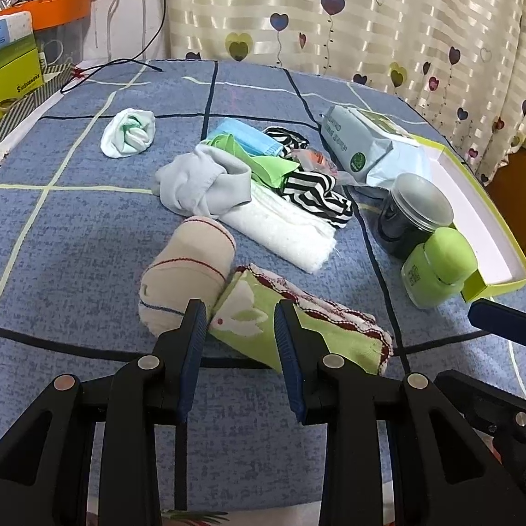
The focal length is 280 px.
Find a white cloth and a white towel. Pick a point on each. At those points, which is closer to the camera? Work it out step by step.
White cloth: at (130, 131), depth ≈ 27.6 cm
White towel: at (271, 221), depth ≈ 23.2 cm
Compare the depths: 23.2 < 27.6
Closer to the camera: white towel
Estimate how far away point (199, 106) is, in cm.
39.2
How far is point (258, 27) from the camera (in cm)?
52.8
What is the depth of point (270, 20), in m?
0.509
